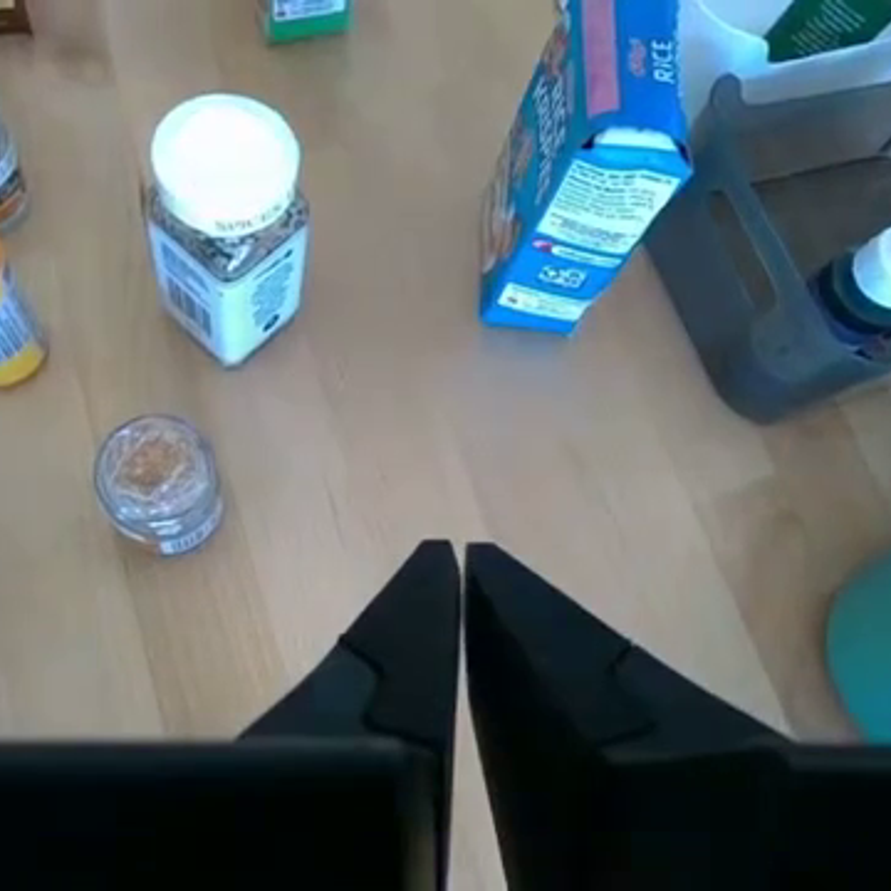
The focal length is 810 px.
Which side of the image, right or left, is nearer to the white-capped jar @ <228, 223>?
left
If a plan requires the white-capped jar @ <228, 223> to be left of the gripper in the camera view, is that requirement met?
yes
